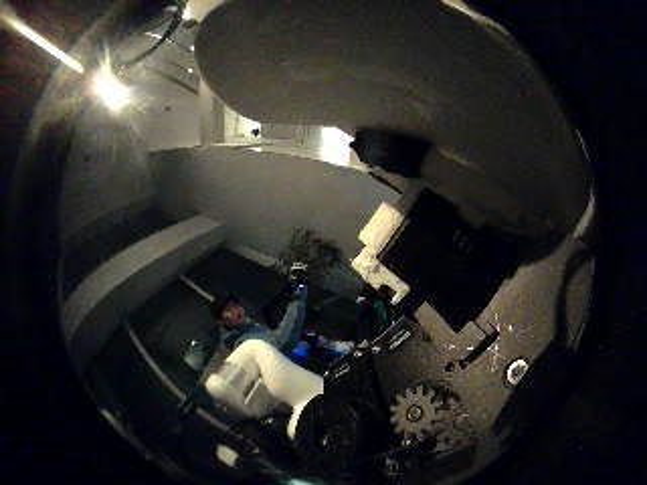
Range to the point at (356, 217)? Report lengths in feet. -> 5.8 ft
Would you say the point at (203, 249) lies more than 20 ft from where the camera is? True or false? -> False
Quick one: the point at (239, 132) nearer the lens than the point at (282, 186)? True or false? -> False
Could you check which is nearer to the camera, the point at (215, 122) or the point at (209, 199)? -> The point at (215, 122)
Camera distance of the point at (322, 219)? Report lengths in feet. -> 6.2 ft
